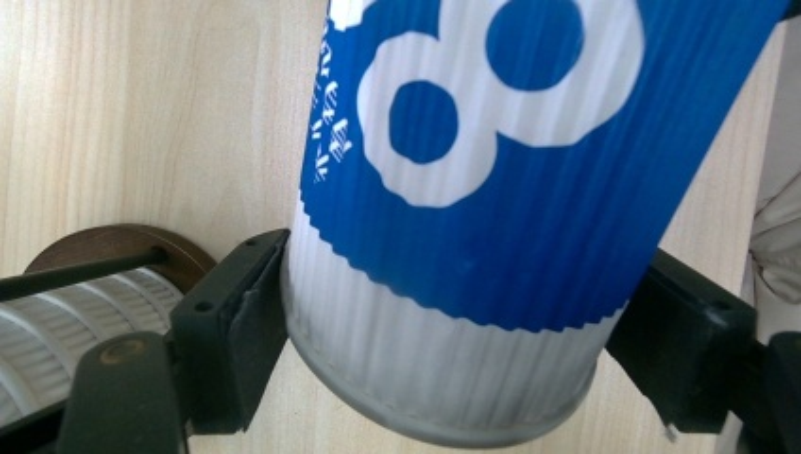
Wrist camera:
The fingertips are 75 mm off the table.
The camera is 187 mm above the table.
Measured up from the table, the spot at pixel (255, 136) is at 0 mm.
